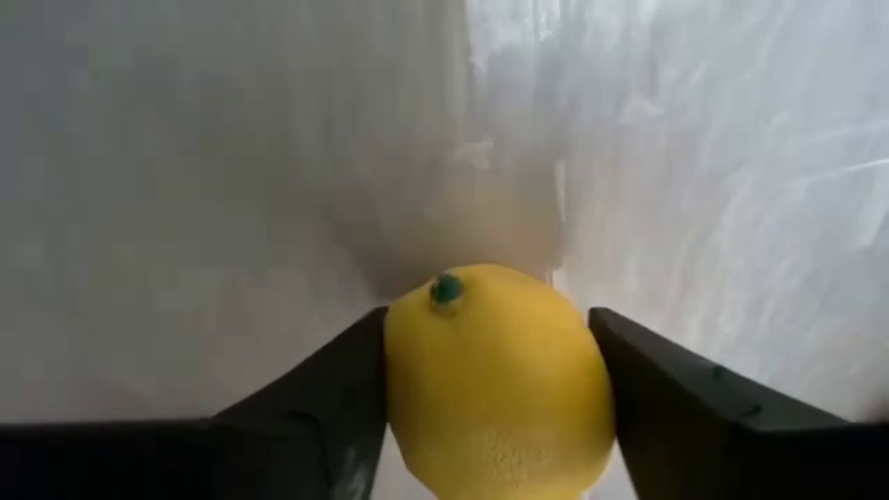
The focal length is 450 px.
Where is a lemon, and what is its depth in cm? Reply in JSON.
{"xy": [497, 388], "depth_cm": 7.8}
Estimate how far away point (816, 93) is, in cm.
10.9
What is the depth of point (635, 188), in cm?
11.7
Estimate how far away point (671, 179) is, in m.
0.12
